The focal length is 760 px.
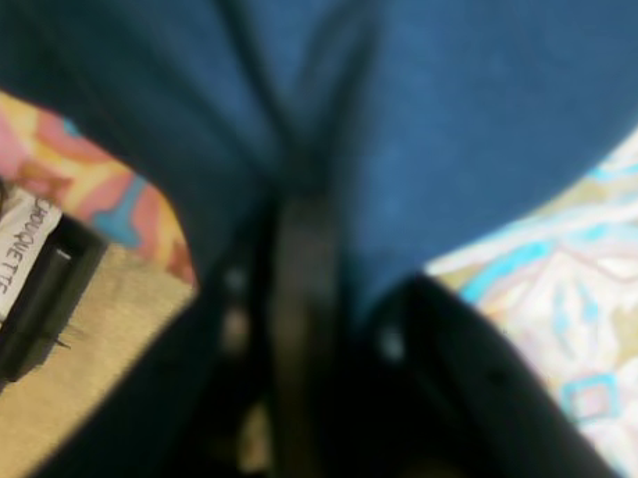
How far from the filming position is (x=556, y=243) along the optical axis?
182 mm

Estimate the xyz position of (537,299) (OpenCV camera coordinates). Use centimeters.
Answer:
(5.3, 1.5, 18.5)

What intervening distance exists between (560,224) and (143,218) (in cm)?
10.0

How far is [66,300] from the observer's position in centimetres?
96.7

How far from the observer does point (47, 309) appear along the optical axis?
941 mm

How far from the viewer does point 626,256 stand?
0.181 metres

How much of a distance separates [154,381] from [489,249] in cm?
11.8

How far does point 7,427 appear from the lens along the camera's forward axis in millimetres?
1005

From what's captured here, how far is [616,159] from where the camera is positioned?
17.8 cm

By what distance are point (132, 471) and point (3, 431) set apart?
3.447ft

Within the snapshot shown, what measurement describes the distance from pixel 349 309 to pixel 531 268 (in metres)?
0.097

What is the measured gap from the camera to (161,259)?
7.40 inches

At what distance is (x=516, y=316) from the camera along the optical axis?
186mm

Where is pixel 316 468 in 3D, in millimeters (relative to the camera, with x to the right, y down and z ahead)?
(0, 30, 96)

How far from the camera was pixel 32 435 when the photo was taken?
1.006 meters

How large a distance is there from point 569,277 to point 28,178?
134 mm

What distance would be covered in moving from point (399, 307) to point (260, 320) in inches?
0.71

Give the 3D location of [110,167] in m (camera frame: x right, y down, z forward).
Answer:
(-0.050, -0.017, 0.185)
